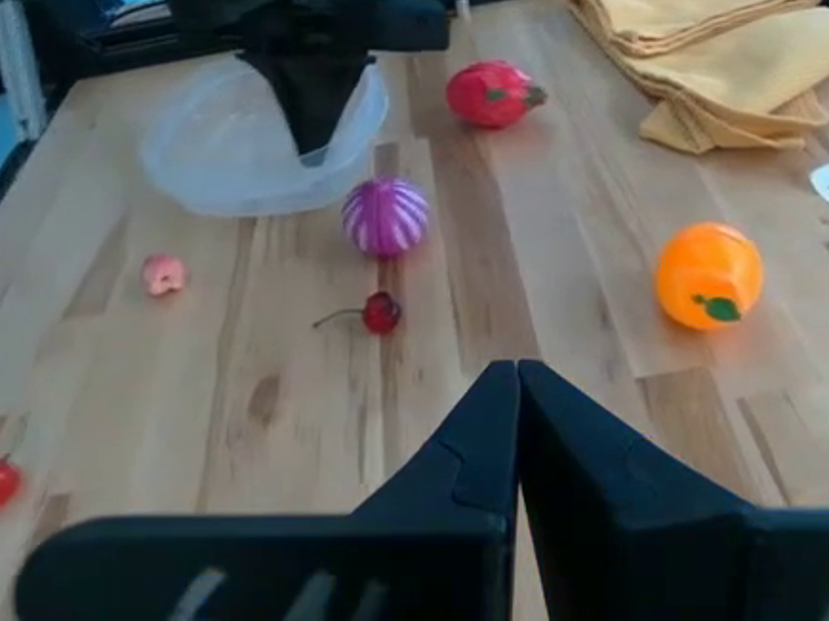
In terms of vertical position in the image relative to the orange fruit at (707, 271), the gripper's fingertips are further down.
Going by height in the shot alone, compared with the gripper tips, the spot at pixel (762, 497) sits lower.
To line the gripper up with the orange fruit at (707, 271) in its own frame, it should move 0.112 m to the right and 0.050 m down.
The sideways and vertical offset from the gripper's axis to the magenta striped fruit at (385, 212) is 0.059 m to the left and 0.041 m down.
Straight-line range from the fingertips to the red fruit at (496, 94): 0.391 m.
